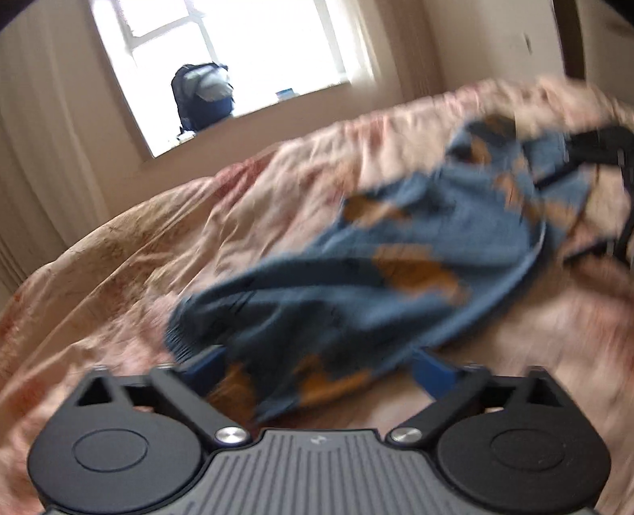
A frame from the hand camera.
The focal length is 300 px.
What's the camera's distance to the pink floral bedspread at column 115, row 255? 38.9 cm, roughly.
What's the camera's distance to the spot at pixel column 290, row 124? 162.0 cm, roughly.
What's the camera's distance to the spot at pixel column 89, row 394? 6.4 cm, roughly.
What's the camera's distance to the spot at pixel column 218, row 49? 180.9 cm, roughly.
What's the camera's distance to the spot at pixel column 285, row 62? 202.2 cm, roughly.
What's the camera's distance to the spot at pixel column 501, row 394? 7.5 cm, roughly.
